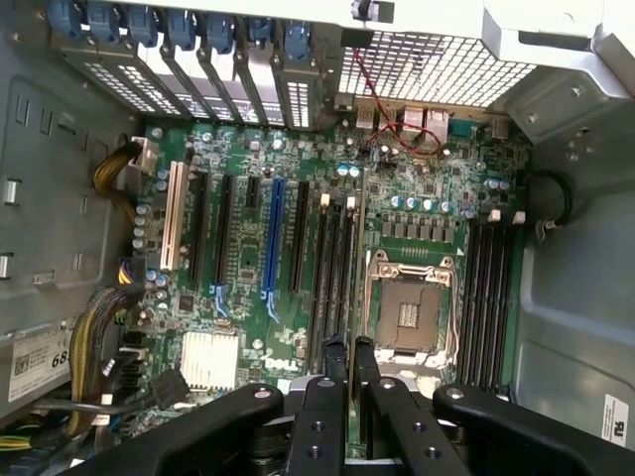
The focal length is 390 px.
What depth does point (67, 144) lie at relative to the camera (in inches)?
9.35

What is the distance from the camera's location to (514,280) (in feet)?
1.054

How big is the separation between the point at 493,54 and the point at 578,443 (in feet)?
0.561

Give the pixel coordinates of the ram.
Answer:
(354, 258)

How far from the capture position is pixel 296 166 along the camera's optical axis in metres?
0.322

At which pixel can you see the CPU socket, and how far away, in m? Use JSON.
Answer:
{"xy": [409, 312], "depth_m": 0.319}

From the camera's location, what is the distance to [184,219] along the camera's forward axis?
12.57 inches

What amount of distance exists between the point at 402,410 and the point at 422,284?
23.4 cm

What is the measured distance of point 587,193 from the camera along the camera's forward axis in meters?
0.254

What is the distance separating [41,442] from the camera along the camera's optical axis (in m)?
0.253

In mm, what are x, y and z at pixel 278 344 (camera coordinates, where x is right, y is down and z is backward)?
(-31, 84, -319)

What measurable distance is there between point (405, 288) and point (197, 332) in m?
0.173

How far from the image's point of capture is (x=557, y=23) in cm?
19.0

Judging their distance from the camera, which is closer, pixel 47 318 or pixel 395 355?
pixel 47 318

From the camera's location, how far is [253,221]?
12.64 inches

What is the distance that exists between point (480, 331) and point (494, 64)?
0.204 m

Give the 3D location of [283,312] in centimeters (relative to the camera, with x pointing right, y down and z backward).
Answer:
(-2.7, 5.8, -32.0)

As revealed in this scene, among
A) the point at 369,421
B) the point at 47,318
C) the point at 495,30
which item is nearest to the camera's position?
the point at 369,421
